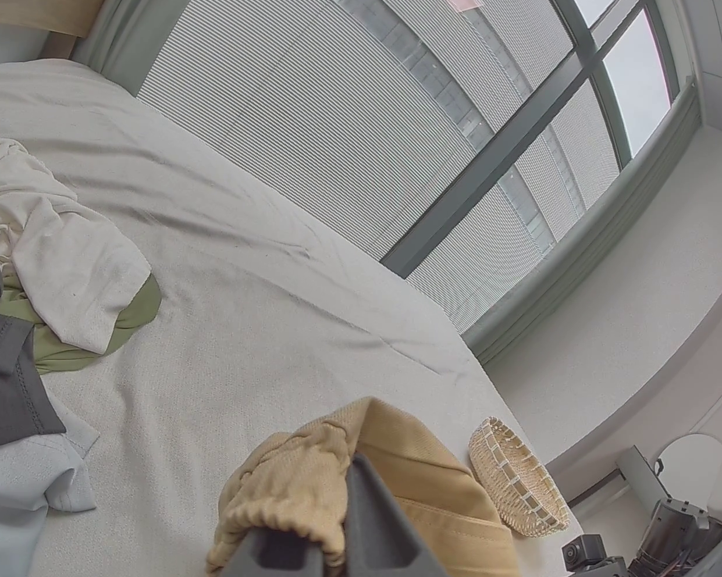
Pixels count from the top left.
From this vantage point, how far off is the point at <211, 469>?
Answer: about 0.7 ft
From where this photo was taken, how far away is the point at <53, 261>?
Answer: about 0.6 ft
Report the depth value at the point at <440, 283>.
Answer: about 5.3 ft
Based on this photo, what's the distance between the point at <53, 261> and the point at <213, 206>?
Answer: about 1.3 ft
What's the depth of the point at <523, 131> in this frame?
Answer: about 4.1 ft
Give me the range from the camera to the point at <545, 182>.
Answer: about 4.8 ft
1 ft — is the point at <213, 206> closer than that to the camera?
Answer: nope
